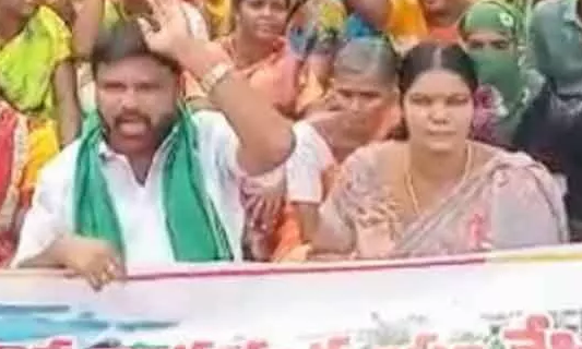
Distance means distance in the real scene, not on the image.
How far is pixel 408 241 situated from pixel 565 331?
24.4 inches

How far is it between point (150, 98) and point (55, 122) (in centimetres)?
200

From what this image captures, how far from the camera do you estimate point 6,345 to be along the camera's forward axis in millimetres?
4904

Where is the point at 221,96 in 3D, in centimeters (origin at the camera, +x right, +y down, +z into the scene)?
(-15, -16, 521)

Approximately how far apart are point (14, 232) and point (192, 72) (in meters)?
0.67

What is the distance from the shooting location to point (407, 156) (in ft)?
18.0

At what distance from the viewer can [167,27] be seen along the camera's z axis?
523 centimetres

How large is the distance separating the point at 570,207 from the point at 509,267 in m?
1.62

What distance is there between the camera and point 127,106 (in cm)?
522

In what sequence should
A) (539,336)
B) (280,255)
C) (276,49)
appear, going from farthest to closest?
(276,49) > (280,255) > (539,336)

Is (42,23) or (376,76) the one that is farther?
(42,23)

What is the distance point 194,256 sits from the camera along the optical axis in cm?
523

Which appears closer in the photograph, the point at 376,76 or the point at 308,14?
the point at 376,76

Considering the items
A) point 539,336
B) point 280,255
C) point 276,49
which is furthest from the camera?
point 276,49

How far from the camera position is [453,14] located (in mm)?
7637

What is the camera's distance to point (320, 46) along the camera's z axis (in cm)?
747

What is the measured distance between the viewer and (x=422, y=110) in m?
5.41

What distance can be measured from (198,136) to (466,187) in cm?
59

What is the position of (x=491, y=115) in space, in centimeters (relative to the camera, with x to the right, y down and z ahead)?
(55, -16, 683)

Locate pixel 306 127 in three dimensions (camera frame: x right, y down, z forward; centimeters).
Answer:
(4, -12, 602)

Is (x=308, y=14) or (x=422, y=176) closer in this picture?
(x=422, y=176)

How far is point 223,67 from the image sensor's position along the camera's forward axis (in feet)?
17.2

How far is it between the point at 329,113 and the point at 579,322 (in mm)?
1435
